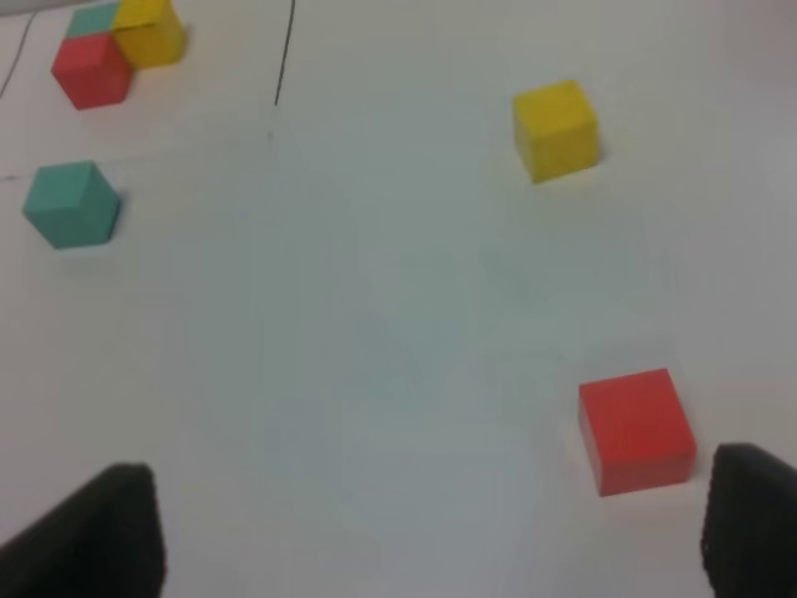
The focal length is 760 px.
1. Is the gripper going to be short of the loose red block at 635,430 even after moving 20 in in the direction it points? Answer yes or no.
No.
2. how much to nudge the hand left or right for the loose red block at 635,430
0.097 m to the right.
